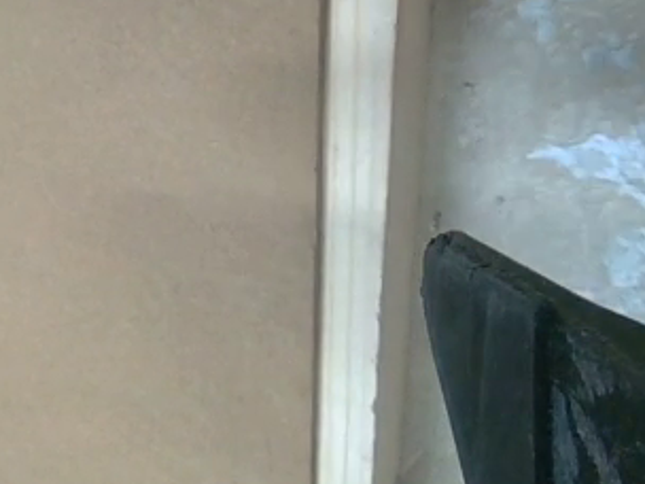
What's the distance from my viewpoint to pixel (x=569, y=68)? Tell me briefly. The distance from the camera to pixel (x=569, y=68) is 17.7 centimetres.
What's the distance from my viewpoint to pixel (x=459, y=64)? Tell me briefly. The distance from the camera to pixel (x=459, y=64) is 18.5 centimetres.
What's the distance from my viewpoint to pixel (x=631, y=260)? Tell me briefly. The distance from the camera to pixel (x=631, y=260) is 19.0 centimetres.
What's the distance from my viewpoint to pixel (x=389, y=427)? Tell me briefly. The distance from the camera to pixel (x=389, y=427) is 22.9 centimetres.
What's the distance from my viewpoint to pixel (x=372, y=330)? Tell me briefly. The distance from the camera to pixel (x=372, y=330) is 21.5 centimetres.
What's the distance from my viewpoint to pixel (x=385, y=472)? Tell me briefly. The distance from the camera to pixel (x=385, y=472) is 23.5 centimetres.
